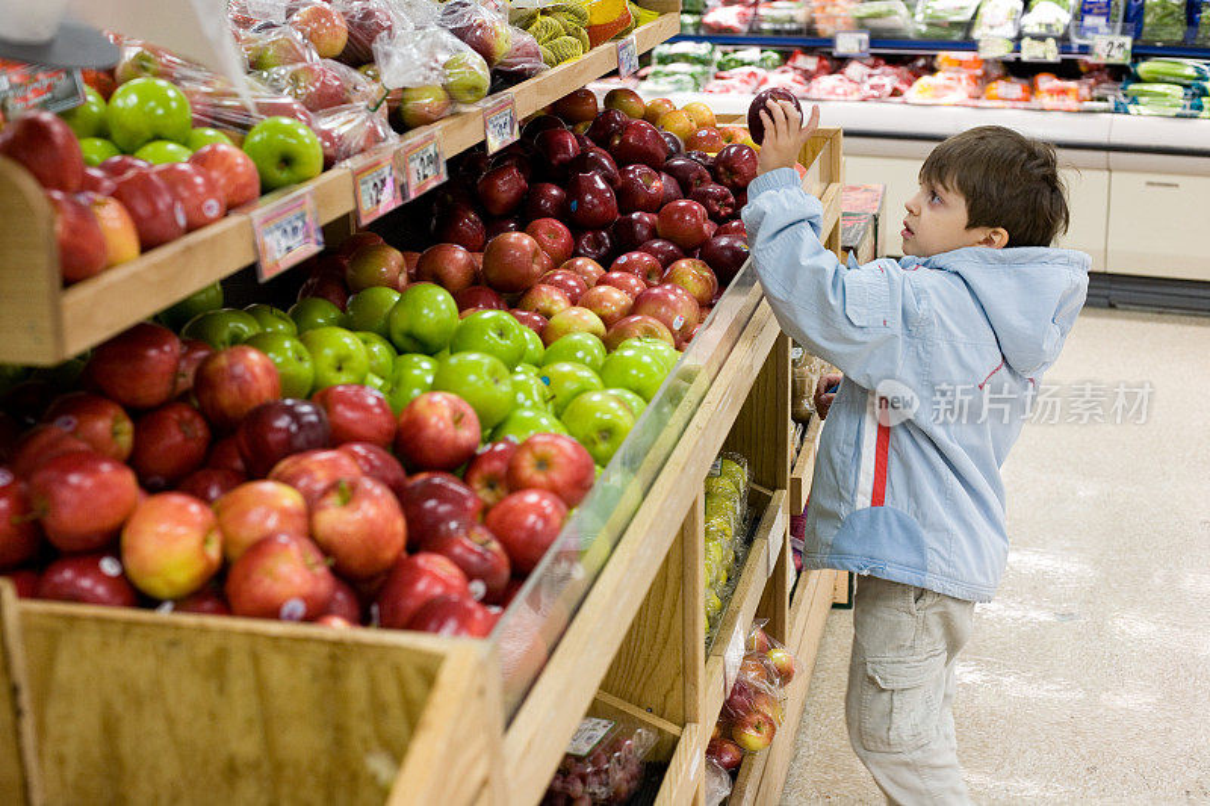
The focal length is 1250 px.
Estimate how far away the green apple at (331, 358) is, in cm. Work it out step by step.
Edge pixels: (301, 335), (365, 382)
Physical size ~ 10.4 cm
Apparent size = sqrt((365 - 301)**2 + (382 - 335)**2) = 79 px
Depth = focal length * physical size / apparent size = 1250 * 10.4 / 79 = 164.6 cm
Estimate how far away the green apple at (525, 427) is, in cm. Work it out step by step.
Edge pixels: (492, 438), (564, 426)
Physical size ~ 9.5 cm
Apparent size = sqrt((564 - 492)**2 + (438 - 426)**2) = 73 px
Depth = focal length * physical size / apparent size = 1250 * 9.5 / 73 = 162.7 cm
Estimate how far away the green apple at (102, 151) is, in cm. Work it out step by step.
Edge pixels: (81, 151), (119, 151)
Physical size ~ 4.3 cm
Apparent size = 119 - 81 = 38 px
Depth = focal length * physical size / apparent size = 1250 * 4.3 / 38 = 141.4 cm
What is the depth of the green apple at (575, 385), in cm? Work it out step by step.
Edge pixels: (550, 406), (598, 375)
Physical size ~ 8.3 cm
Apparent size = sqrt((598 - 550)**2 + (406 - 375)**2) = 57 px
Depth = focal length * physical size / apparent size = 1250 * 8.3 / 57 = 182.0 cm
